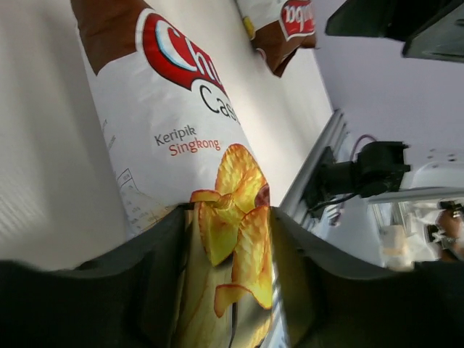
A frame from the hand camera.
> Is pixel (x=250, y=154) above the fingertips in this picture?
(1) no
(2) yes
2
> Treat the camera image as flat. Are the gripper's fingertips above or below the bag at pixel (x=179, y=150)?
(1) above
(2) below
2
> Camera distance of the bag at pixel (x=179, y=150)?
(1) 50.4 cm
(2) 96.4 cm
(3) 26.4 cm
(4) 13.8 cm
4
